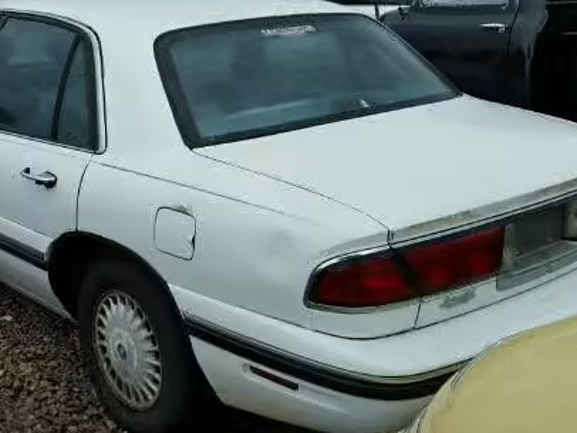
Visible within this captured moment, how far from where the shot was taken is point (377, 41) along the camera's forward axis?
3686 mm

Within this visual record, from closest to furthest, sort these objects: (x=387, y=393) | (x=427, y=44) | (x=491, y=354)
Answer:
1. (x=491, y=354)
2. (x=387, y=393)
3. (x=427, y=44)

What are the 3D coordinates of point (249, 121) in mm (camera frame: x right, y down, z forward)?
(-130, -317, 3014)

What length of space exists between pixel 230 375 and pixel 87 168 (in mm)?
899

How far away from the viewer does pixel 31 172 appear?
3.22 m

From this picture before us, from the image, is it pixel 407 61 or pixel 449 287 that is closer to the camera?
pixel 449 287

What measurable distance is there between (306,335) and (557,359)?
2.68 ft

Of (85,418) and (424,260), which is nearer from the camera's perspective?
(424,260)

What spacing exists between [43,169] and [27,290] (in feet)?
1.94

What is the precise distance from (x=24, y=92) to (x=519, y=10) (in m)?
2.63

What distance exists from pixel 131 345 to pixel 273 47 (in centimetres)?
121

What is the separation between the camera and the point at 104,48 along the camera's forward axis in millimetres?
3171

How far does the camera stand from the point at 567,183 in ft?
9.11

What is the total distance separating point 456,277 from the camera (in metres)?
2.48

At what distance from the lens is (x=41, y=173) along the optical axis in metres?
3.17

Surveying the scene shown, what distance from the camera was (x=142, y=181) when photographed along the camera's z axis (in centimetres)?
279

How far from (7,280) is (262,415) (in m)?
1.52

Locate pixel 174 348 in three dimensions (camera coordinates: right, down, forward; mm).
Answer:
(-352, 406, 2786)

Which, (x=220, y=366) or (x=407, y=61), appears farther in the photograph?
(x=407, y=61)

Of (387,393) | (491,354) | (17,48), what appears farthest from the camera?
(17,48)

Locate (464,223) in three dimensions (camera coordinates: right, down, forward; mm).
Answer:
(473, 19, 2492)

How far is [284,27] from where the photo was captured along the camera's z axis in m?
3.46

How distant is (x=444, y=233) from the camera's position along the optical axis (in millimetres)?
2452
